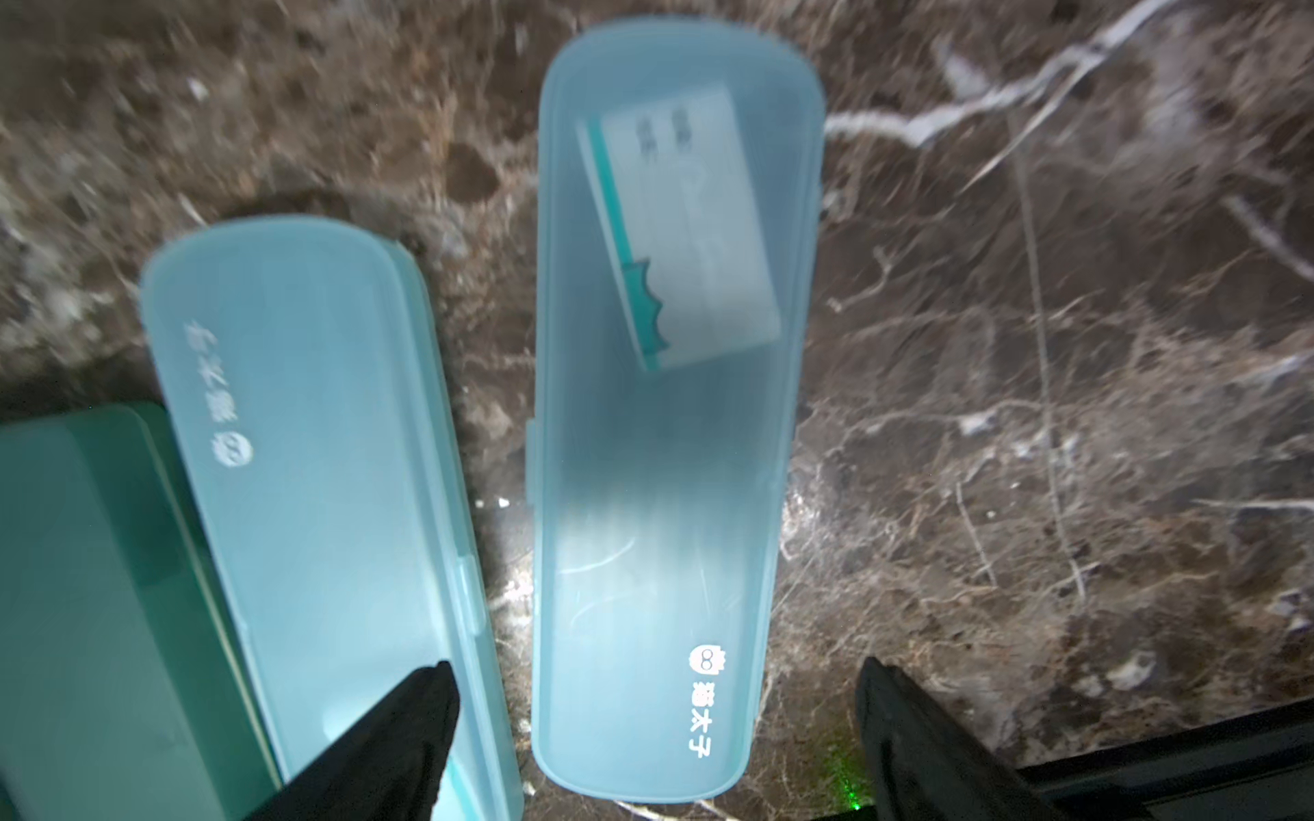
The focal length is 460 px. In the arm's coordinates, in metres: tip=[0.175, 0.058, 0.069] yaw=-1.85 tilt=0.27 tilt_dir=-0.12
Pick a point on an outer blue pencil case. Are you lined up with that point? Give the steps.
Outer blue pencil case: pixel (668, 462)
Going straight down, the gripper lands at: (660, 550)
Offset right in the image ≈ 0.002 m
Offset up in the image ≈ 0.028 m
Image right, in the arm's axes = (cos(yaw), sin(yaw)) = (cos(-1.85), sin(-1.85)) = (-0.276, -0.961)
Image up, in the arm's axes = (-sin(yaw), cos(yaw)) = (0.961, -0.276)
Move = offset right × image right + offset up × image up = 0.002 × (-0.276, -0.961) + 0.028 × (0.961, -0.276) = (0.026, -0.010) m
Target = tip + move = (0.175, 0.058) + (0.026, -0.010) = (0.201, 0.048) m
Distance to move = √(0.026² + (-0.010)²) = 0.028 m
Lined up (within 0.02 m)? 0.028 ≥ 0.02, so no
